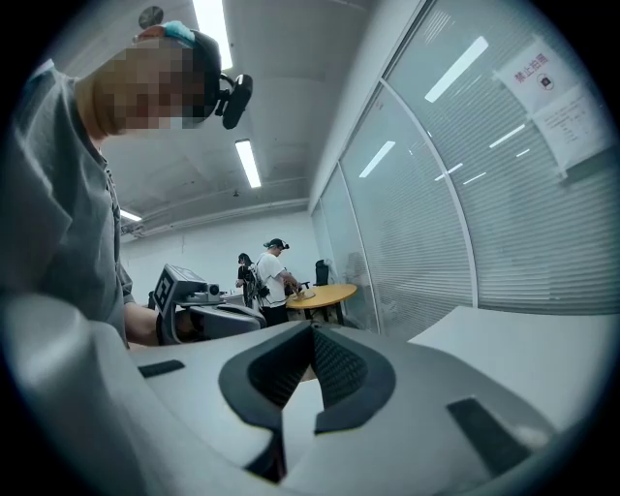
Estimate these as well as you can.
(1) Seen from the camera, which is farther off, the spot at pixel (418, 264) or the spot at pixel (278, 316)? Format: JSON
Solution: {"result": "spot at pixel (278, 316)"}
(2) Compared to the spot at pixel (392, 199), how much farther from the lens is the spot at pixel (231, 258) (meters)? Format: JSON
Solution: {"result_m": 2.47}
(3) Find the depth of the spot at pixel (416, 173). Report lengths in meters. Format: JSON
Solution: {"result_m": 0.77}
